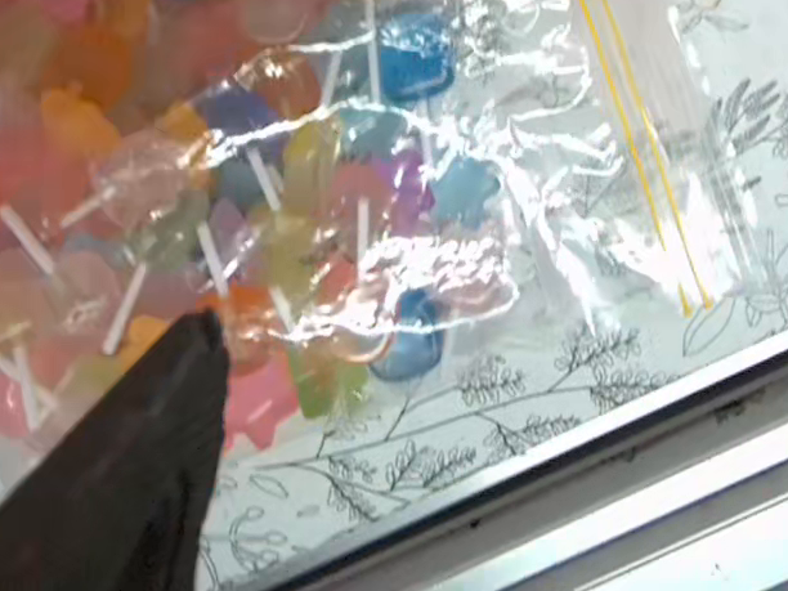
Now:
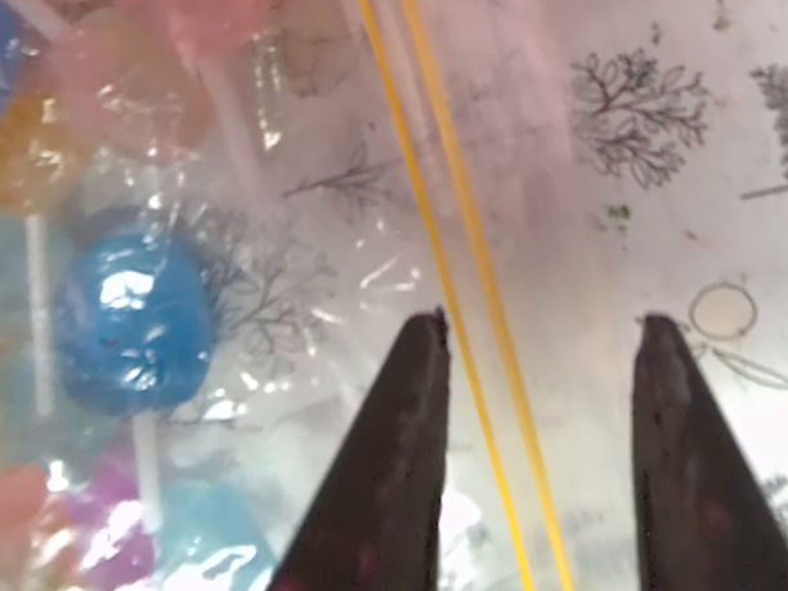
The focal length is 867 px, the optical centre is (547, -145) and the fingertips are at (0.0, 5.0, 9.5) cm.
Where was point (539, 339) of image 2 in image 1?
[621, 27]
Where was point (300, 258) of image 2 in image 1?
[497, 8]
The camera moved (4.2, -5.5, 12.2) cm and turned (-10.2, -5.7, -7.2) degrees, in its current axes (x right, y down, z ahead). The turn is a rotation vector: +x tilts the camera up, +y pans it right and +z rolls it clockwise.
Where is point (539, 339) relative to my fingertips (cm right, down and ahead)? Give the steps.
Match in image 1: (621, 27)
Lens distortion: small
Without the rotation = (621, 27) rotated by (10.2, 5.7, 7.2) degrees = (694, -115)
Parallax in y = -115 − 339 = -454 px
Pixels from centre = -115 − (-145) = 30 px
Depth = (focal length × move down − pixels from centre × move ahead) / parallax = (867 × (-5.5) − 30 × 12.2) / (-454) = (-4768.5 − 366) / (-454) = -5134.5 / (-454) = 11.3 cm
Right of the camera ≈ -0.1 cm
Down from the camera ≈ 5.9 cm
From the fingertips = (right, down, depth) − fingertips = (-0.1, 5.9, 11.3) − (0.0, 5.0, 9.5) = (-0.1, 0.9, 1.8) cm
Between the fingers? maybe
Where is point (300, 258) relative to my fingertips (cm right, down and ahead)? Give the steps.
Match in image 1: (497, 8)
Lens distortion: small
Without the rotation = (497, 8) rotated by (10.2, 5.7, 7.2) degrees = (575, -150)
Parallax in y = -150 − 258 = -408 px
Pixels from centre = -150 − (-145) = -5 px
Depth = (focal length × move down − pixels from centre × move ahead) / parallax = (867 × (-5.5) − (-5) × 12.2) / (-408) = (-4768.5 − (-61)) / (-408) = -4707.5 / (-408) = 11.5 cm
Right of the camera ≈ -3.3 cm
Down from the camera ≈ 5.0 cm
From the fingertips = (right, down, depth) − fingertips = (-3.3, 5.0, 11.5) − (0.0, 5.0, 9.5) = (-3.3, 0.0, 2.0) cm
Between the fingers? no
